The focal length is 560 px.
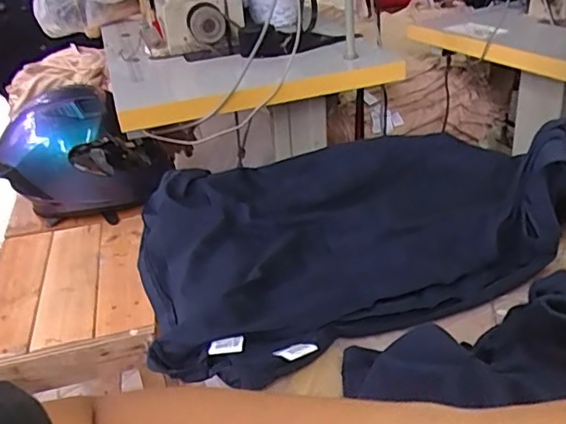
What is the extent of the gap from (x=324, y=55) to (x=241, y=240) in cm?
56.0

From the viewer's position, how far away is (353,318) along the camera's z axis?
60.2 centimetres

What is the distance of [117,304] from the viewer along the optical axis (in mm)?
966

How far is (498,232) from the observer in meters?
0.67

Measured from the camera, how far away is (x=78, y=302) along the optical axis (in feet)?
3.23

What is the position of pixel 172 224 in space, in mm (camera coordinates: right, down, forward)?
(-150, 17, 766)

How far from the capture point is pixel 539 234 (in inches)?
25.02

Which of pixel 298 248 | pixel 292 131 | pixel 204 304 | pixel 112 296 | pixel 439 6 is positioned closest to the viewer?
pixel 204 304

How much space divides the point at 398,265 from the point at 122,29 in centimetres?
101.9

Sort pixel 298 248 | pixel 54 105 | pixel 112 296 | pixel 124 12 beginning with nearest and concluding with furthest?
pixel 298 248 < pixel 112 296 < pixel 54 105 < pixel 124 12

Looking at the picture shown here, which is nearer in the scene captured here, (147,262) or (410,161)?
(147,262)

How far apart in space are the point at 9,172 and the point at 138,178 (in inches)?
9.58

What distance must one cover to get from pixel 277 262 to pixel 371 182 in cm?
23.1

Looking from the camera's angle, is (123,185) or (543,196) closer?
(543,196)

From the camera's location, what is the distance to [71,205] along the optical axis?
1.16m

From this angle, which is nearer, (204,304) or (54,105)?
(204,304)

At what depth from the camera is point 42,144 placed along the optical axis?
3.864ft

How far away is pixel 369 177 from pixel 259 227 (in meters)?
0.20

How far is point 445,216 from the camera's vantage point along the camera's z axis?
73.0cm

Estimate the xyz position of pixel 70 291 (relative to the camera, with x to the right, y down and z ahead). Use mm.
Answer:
(-374, 140, 1000)

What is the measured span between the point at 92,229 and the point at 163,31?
436 millimetres

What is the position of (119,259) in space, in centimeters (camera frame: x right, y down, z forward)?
(-31.4, 9.2, 108.9)

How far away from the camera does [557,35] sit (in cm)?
123.7
